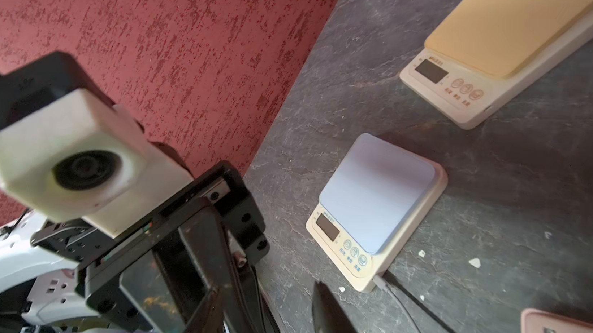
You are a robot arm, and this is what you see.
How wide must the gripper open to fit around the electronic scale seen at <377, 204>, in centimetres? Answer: 13.1 cm
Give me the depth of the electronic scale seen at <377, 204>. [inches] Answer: 12.2 in
